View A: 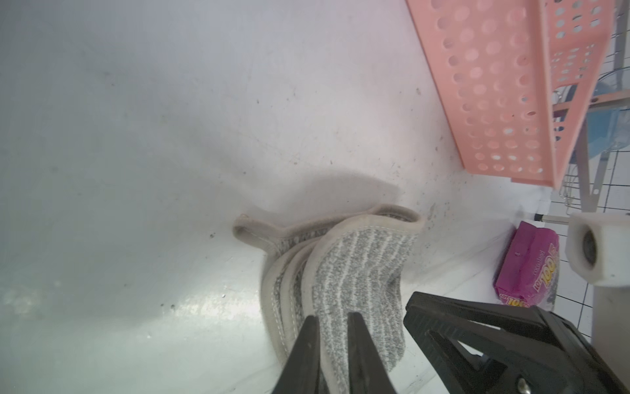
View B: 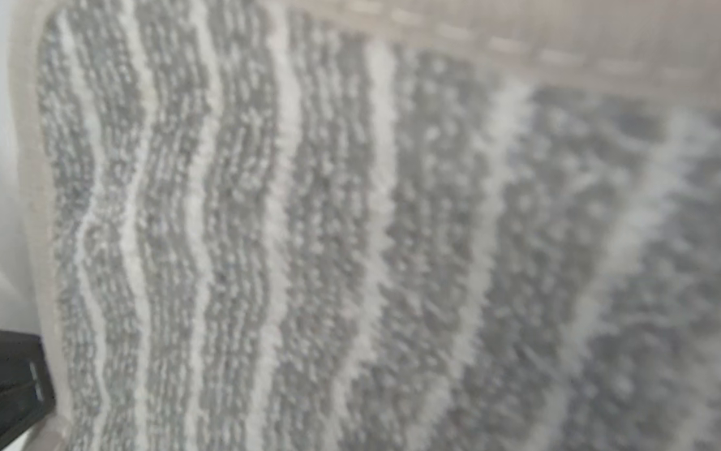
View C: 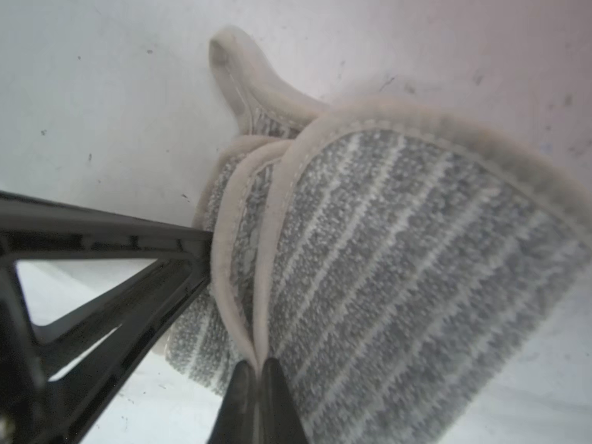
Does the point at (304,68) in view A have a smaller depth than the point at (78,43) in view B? No.
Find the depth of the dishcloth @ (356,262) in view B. Around 82 mm.
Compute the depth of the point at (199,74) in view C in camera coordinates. Around 97 mm.
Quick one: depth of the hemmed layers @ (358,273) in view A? Around 154 mm.
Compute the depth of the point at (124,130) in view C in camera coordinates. Around 100 mm.
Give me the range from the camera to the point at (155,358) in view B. Around 97 mm.
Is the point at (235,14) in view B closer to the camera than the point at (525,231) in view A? Yes.
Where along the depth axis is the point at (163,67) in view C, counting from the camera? Around 96 mm.
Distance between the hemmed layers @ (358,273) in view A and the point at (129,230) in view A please Around 130 mm.
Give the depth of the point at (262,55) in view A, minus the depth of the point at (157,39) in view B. 37 mm.
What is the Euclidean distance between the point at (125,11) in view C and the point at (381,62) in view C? Around 99 mm.
